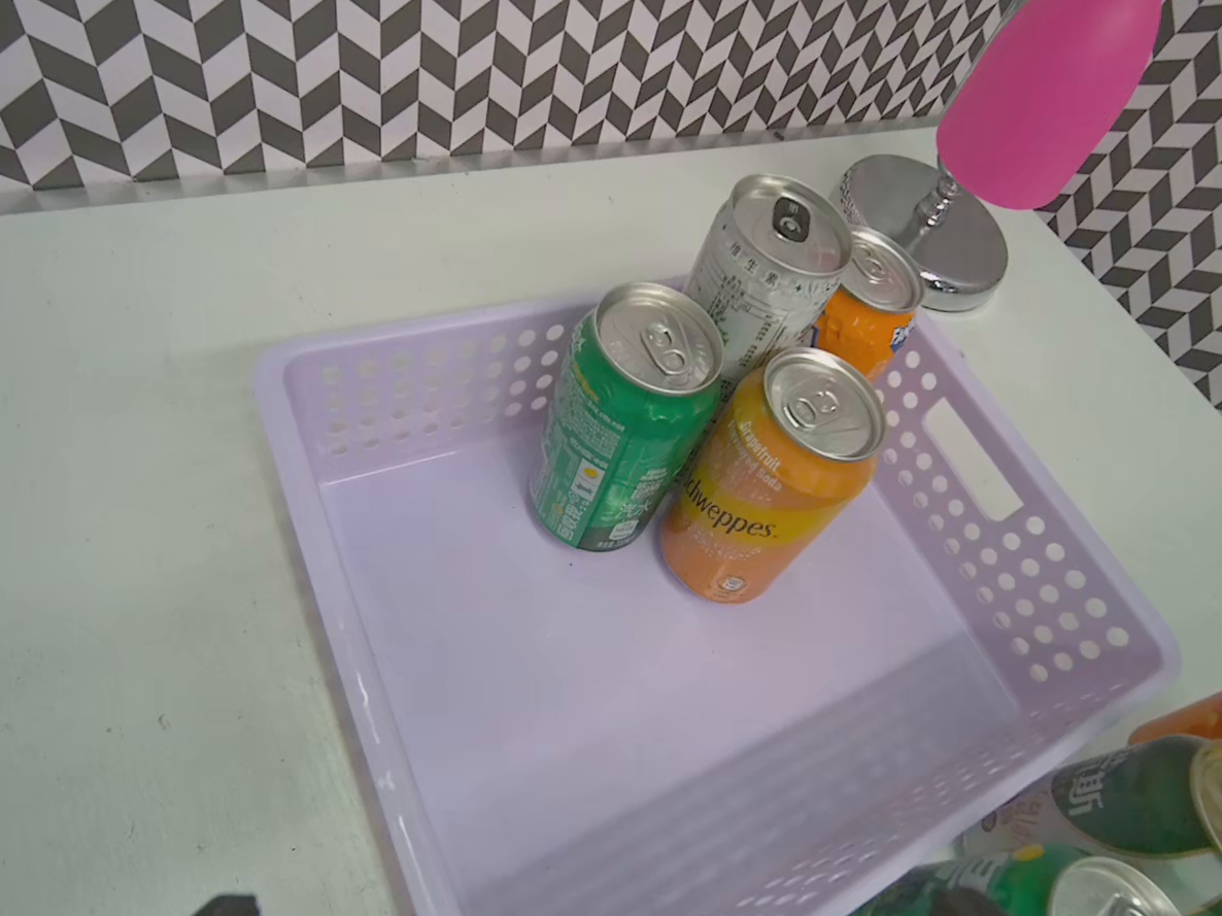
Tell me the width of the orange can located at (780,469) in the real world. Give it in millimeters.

Somewhere near 59 millimeters.

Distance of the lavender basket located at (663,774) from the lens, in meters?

I'd estimate 0.314 meters.

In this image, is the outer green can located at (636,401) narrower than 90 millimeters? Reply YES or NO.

YES

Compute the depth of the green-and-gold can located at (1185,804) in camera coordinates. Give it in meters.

0.241 meters.

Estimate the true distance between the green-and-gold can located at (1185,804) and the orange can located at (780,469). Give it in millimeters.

I get 174 millimeters.

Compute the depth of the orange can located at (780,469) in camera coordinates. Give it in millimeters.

Roughly 274 millimeters from the viewpoint.

